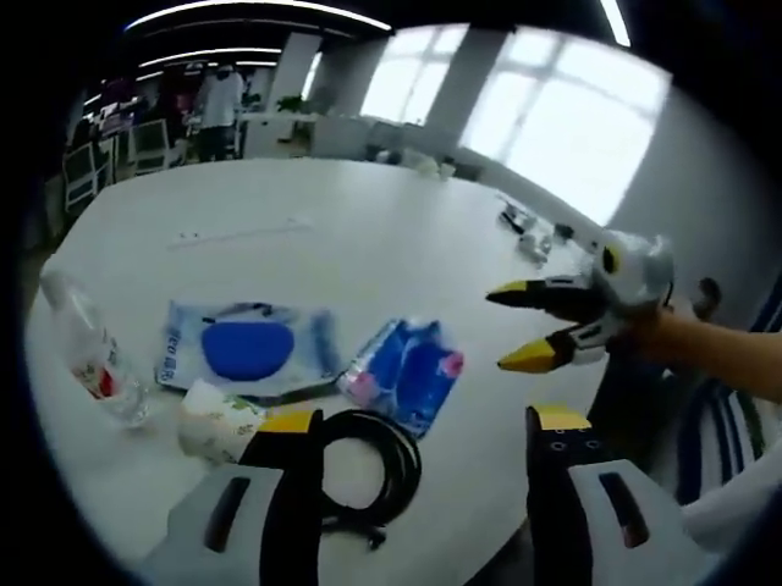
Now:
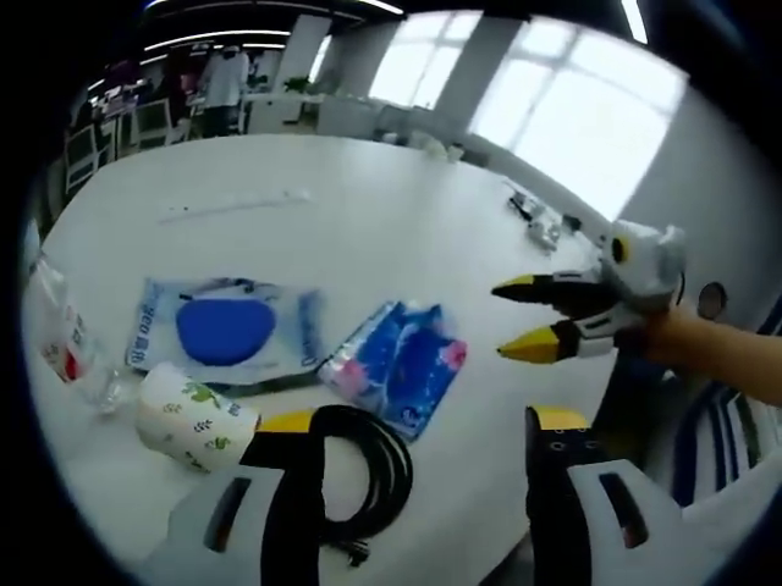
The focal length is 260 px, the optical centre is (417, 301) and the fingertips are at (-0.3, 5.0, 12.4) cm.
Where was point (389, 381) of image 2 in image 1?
[397, 388]
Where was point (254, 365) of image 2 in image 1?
[278, 379]
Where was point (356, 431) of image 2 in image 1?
[369, 431]
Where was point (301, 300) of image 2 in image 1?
[315, 321]
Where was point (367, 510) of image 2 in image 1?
[383, 499]
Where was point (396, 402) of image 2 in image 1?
[404, 405]
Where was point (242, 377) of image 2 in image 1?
[268, 390]
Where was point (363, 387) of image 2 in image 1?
[375, 394]
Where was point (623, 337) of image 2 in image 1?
[614, 344]
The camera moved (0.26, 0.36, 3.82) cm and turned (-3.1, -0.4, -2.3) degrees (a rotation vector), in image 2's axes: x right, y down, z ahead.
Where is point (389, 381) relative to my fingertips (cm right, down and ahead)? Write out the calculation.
In image 1: (397, 388)
Lens distortion: too large to triangulate
Depth by eye ≈ 20.0 cm
Right of the camera ≈ -2.2 cm
Down from the camera ≈ 6.4 cm
From the fingertips = (right, down, depth) − fingertips = (-2.2, 6.4, 20.0) − (-0.3, 5.0, 12.4) = (-1.9, 1.4, 7.6) cm
Between the fingers? no
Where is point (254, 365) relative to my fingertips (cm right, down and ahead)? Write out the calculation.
In image 1: (278, 379)
Lens distortion: too large to triangulate
Depth by eye ≈ 18.7 cm
Right of the camera ≈ -14.0 cm
Down from the camera ≈ 5.5 cm
From the fingertips = (right, down, depth) − fingertips = (-14.0, 5.5, 18.7) − (-0.3, 5.0, 12.4) = (-13.7, 0.5, 6.3) cm
Between the fingers? no
